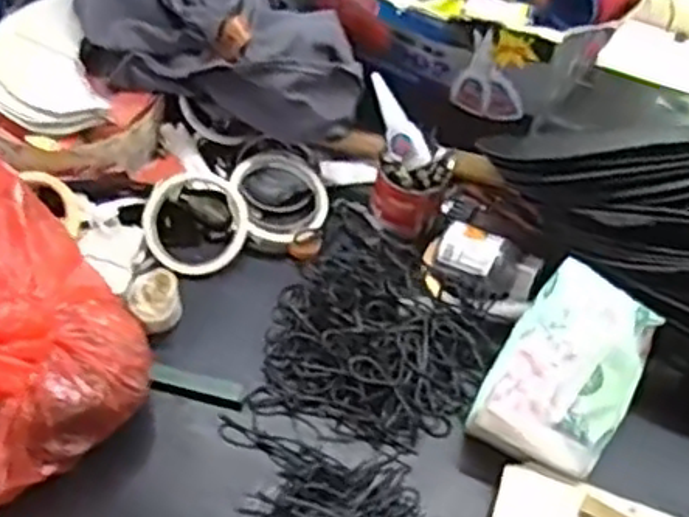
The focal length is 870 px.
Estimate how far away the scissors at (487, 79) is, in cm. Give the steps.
Opposite edges: (489, 30), (489, 121)
True size parallel to the image plane ~ 7.7 cm
Apparent size = 121 - 30 = 91 px
Distance = focal length * true size / apparent size = 870 * 7.7 / 91 = 73.6 cm
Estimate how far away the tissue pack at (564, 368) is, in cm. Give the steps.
Opposite edges: (614, 285), (517, 459)
True size parallel to the image plane ~ 15.0 cm
Apparent size = sqrt((614 - 517)**2 + (459 - 285)**2) = 199 px
Distance = focal length * true size / apparent size = 870 * 15.0 / 199 = 65.6 cm
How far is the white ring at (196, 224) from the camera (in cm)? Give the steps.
Opposite edges: (141, 224), (250, 224)
True size parallel to the image plane ~ 9.8 cm
Apparent size = 250 - 141 = 109 px
Distance = focal length * true size / apparent size = 870 * 9.8 / 109 = 78.2 cm
